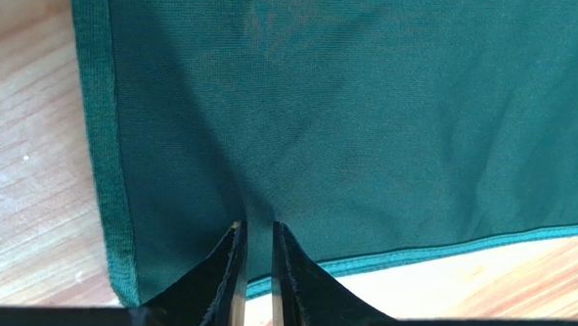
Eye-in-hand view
**Question:** Who is nearer to the camera, the spot at column 310, row 28 or the spot at column 112, row 5?
**Answer:** the spot at column 112, row 5

**Question:** Find the distance between the spot at column 310, row 28 and the spot at column 112, row 5. Roughly is fine.
**Answer:** 5 cm

**Question:** Does the spot at column 94, row 231 lie beyond 30 cm of the camera?
**Answer:** no

**Question:** i need the depth for the spot at column 15, row 178
Roughly is fine.
**Answer:** 12 cm

**Question:** camera to the spot at column 289, row 238 distance pls
Roughly is fine.
**Answer:** 12 cm

**Question:** What depth does the camera see the spot at column 249, row 250 at? Roughly is fine.
**Answer:** 16 cm

